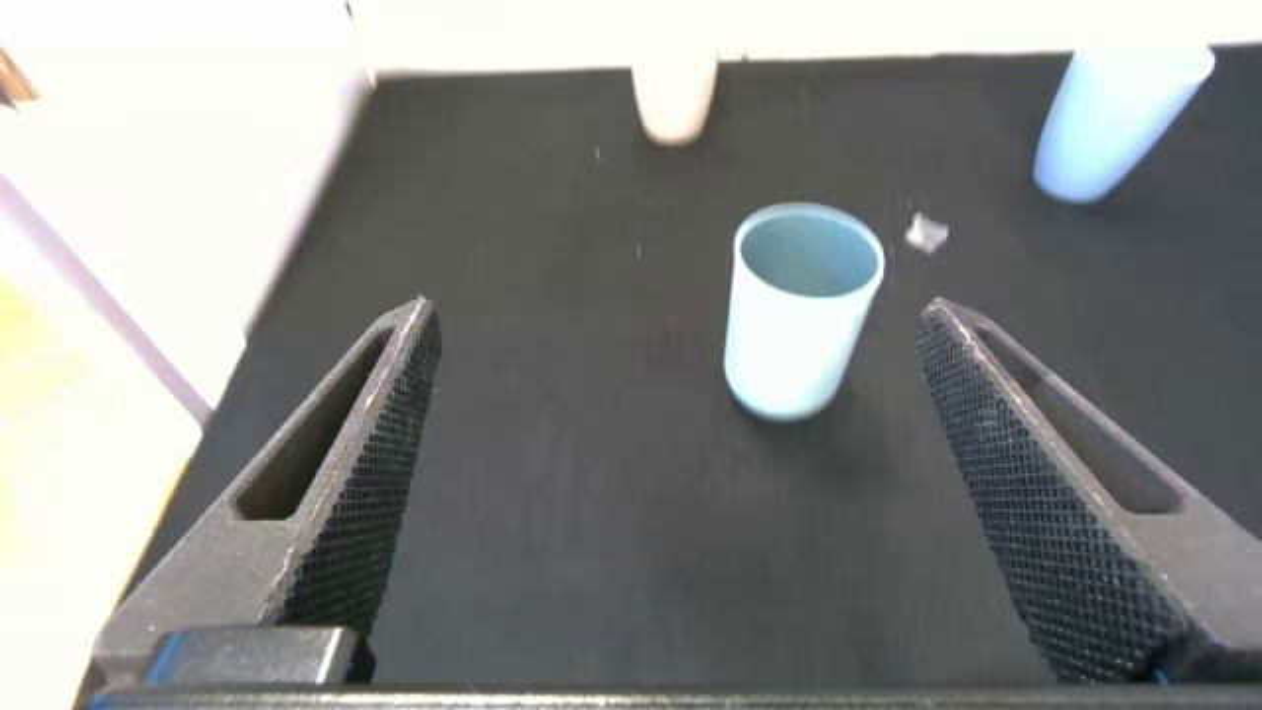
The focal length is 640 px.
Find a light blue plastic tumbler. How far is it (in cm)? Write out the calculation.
Position in the image: (1128, 87)
Edges: (1066, 72), (1155, 142)
Apparent size = √((1155 − 1066)² + (142 − 72)²) = 113 px
Physical size ≈ 9.4 cm
Depth = focal length × physical size / apparent size = 640 × 9.4 / 113 = 53.2 cm
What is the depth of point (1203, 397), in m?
0.43
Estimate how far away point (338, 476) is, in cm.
8.6
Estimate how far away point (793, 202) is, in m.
0.62
